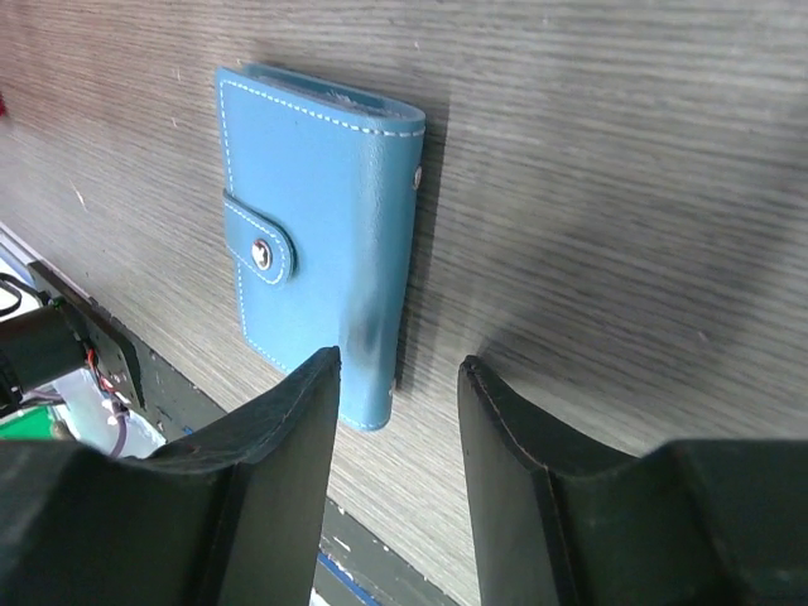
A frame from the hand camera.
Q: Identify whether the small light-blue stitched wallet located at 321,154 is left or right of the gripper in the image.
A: Left.
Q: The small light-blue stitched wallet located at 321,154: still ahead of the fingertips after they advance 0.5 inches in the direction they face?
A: Yes.
